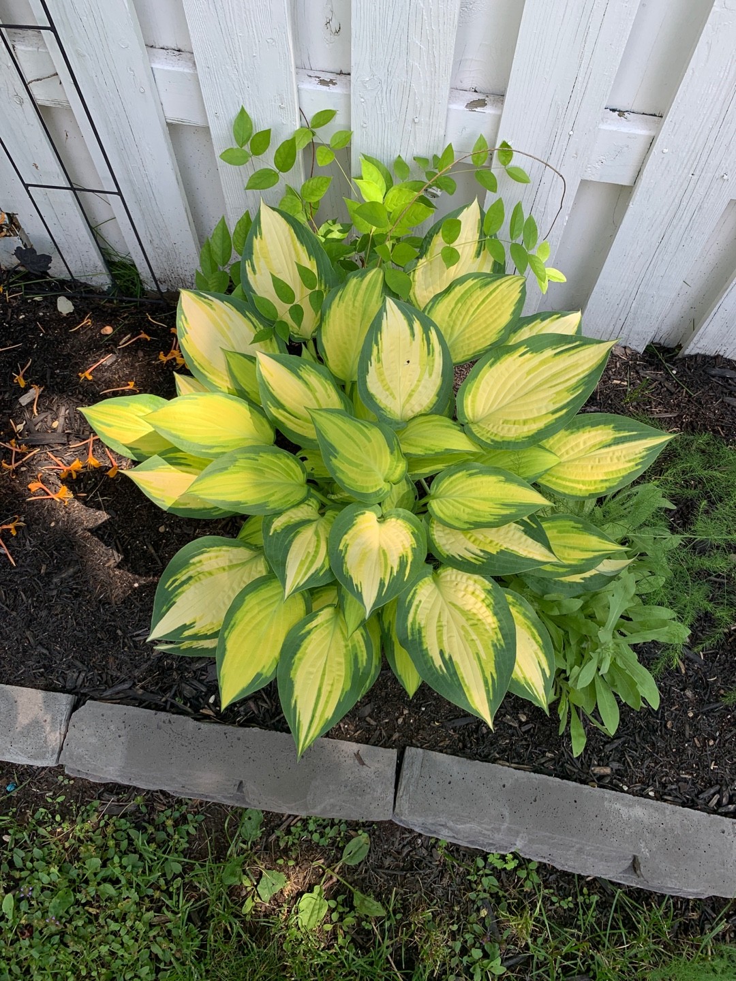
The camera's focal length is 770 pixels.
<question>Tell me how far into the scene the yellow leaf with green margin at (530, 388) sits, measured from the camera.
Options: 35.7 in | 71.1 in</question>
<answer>35.7 in</answer>
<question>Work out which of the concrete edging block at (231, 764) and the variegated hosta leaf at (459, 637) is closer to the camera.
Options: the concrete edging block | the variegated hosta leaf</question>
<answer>the variegated hosta leaf</answer>
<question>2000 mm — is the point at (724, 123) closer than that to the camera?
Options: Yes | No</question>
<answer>Yes</answer>
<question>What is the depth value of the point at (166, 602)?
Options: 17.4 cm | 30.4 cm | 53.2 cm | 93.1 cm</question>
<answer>93.1 cm</answer>
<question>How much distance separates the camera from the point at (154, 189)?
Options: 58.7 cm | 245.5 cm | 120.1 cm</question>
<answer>120.1 cm</answer>
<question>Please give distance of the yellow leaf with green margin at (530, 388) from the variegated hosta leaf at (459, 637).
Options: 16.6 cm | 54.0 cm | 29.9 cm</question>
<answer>29.9 cm</answer>
